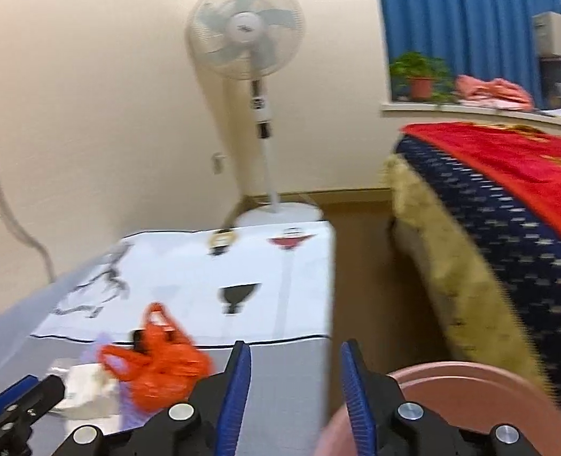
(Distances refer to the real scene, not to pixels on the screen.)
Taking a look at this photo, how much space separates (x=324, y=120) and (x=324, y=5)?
0.578 m

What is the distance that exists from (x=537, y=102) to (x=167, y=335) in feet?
8.594

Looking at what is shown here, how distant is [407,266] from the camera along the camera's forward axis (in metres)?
1.115

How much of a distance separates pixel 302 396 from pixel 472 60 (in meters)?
2.320

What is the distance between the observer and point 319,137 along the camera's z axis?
1.530m

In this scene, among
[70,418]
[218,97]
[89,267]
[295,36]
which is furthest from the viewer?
[218,97]

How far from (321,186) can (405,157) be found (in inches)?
29.46

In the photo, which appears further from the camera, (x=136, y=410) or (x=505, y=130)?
(x=505, y=130)

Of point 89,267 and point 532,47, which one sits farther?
point 532,47

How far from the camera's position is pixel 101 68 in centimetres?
62.6

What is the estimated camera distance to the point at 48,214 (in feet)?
1.602

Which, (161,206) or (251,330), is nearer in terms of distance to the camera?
(251,330)

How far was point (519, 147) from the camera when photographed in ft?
1.939

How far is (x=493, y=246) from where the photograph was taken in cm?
36.2

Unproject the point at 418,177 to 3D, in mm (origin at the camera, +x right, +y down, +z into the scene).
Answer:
(336, -131, 756)

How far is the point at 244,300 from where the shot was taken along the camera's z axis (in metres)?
0.429

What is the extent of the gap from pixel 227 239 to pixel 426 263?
459 mm

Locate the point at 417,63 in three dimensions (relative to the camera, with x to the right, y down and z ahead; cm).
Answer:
(70.9, -90.9, 150.0)

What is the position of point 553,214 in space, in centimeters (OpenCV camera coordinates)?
(31.0, -2.9, 28.0)

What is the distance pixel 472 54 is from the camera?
1.707 m

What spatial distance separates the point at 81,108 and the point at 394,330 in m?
0.954

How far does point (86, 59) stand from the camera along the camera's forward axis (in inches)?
22.25

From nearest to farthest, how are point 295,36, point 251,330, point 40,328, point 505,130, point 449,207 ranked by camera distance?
point 251,330, point 40,328, point 449,207, point 505,130, point 295,36
